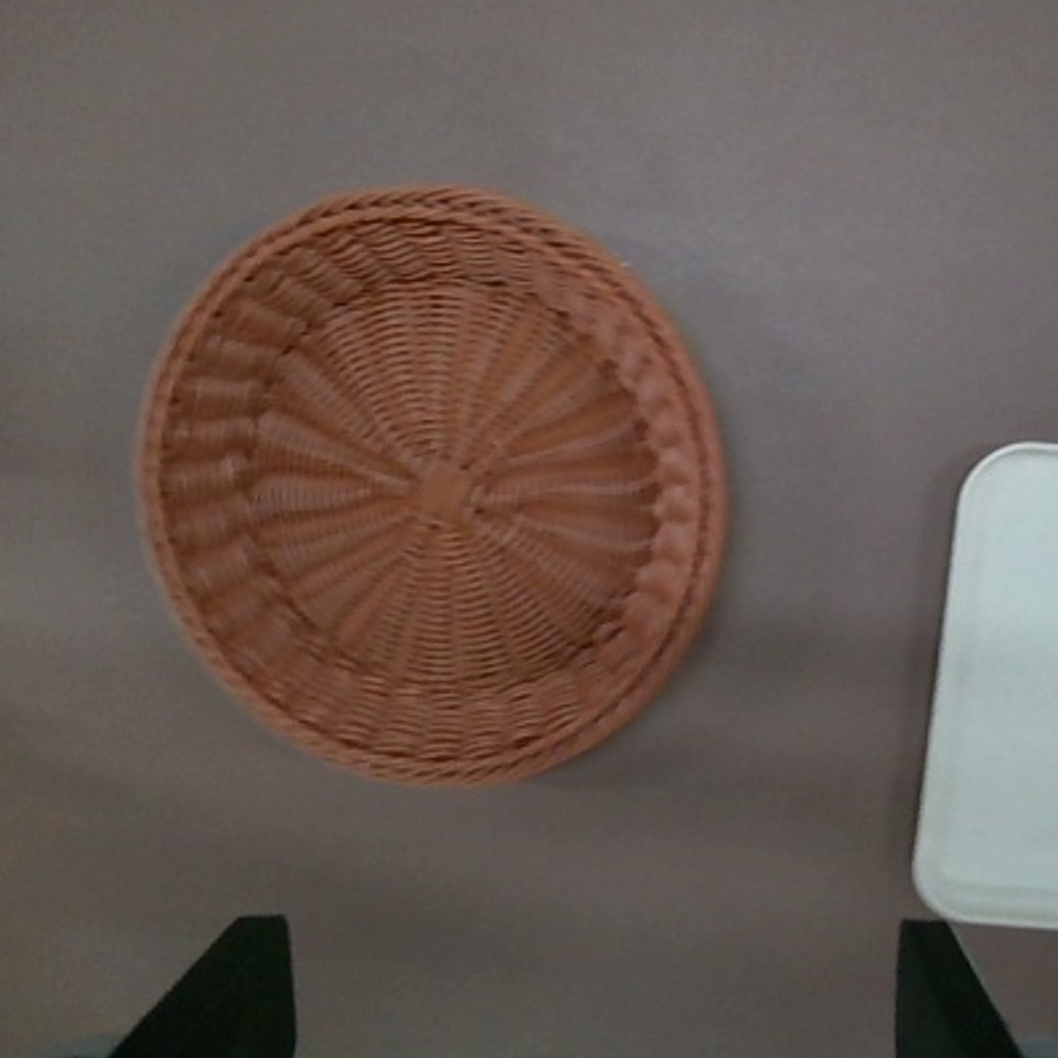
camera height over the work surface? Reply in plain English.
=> The lens's height over the work surface is 54.9 cm.
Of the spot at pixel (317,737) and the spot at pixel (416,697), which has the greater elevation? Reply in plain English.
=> The one that's higher is the spot at pixel (317,737).
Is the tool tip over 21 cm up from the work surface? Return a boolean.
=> true
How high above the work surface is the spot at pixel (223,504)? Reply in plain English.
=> Measured up from the work surface, the spot at pixel (223,504) is at 2.2 cm.
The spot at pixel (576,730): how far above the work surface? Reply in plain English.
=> Measured up from the work surface, the spot at pixel (576,730) is at 5.9 cm.
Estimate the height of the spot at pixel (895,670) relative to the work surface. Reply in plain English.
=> Measured up from the work surface, the spot at pixel (895,670) is at 0.0 cm.
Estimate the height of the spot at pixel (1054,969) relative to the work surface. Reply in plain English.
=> Measured up from the work surface, the spot at pixel (1054,969) is at 0.0 cm.
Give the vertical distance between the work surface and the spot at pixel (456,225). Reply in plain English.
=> Measured up from the work surface, the spot at pixel (456,225) is at 5.2 cm.
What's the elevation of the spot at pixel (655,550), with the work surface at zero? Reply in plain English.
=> Relative to the work surface, the height of the spot at pixel (655,550) is 2.7 cm.
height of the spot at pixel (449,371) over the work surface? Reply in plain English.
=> Relative to the work surface, the height of the spot at pixel (449,371) is 1.6 cm.
